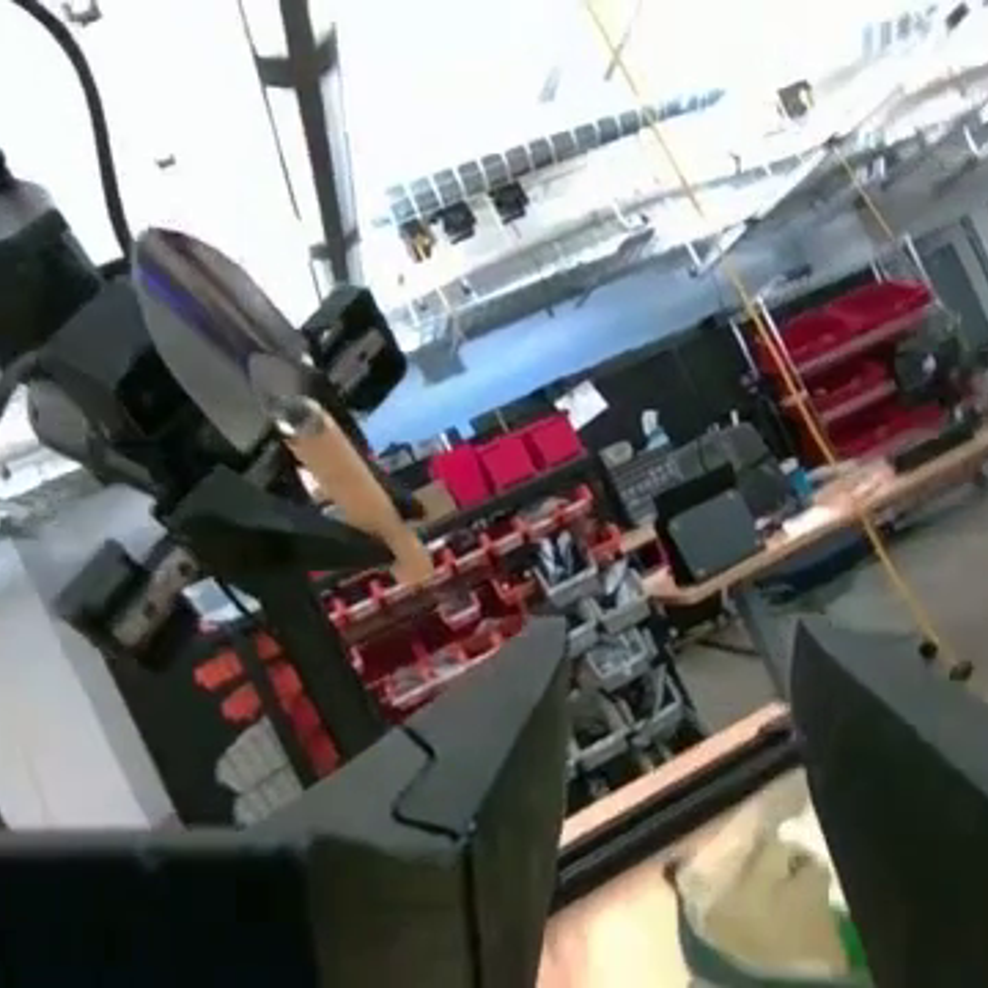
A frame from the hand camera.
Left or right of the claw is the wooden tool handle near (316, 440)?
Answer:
left
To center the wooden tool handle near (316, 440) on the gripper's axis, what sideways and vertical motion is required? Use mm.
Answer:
107 to the left, then 35 down
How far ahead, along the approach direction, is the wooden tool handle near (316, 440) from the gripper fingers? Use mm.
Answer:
204
